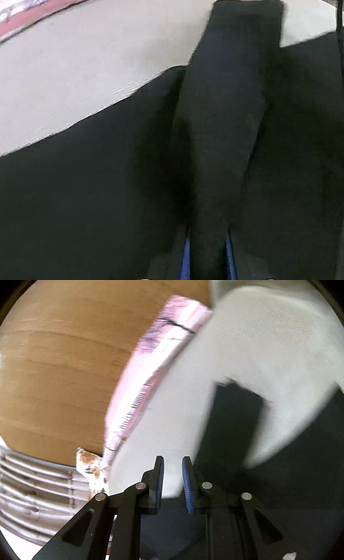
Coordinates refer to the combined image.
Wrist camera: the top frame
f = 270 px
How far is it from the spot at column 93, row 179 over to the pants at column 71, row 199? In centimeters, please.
2.1
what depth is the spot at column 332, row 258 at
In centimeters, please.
12.5
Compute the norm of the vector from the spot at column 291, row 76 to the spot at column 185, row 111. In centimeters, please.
13.0
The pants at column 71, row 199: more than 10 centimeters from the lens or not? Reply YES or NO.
YES
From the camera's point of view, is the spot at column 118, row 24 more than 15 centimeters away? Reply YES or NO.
YES
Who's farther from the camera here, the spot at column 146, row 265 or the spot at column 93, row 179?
spot at column 93, row 179
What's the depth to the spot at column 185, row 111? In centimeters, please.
17.4
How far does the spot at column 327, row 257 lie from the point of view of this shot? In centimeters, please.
12.6
